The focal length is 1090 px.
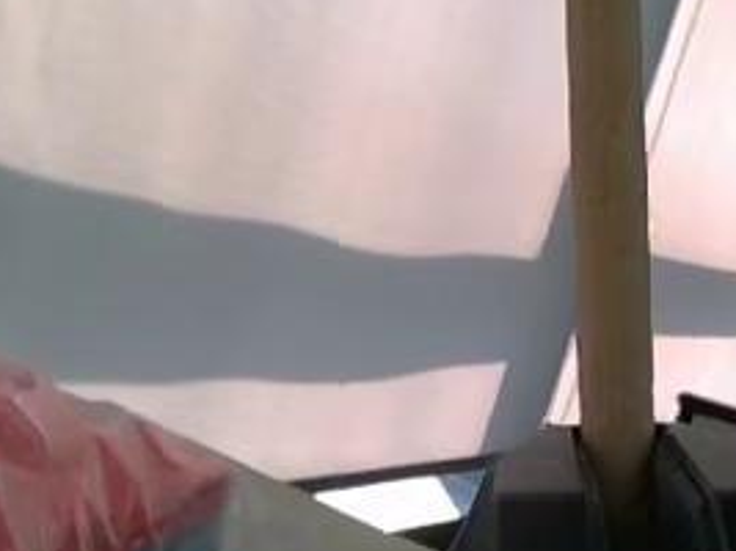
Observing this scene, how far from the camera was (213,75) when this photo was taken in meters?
1.19

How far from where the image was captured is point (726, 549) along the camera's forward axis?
2.68 inches

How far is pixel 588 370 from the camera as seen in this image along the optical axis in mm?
91

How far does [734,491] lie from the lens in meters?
0.07

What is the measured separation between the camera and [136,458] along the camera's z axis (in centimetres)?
52.0

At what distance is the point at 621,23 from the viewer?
9.0 centimetres

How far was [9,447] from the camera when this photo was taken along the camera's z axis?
0.50 meters

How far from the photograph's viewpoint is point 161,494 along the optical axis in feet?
1.69

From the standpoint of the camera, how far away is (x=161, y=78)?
114.1 cm
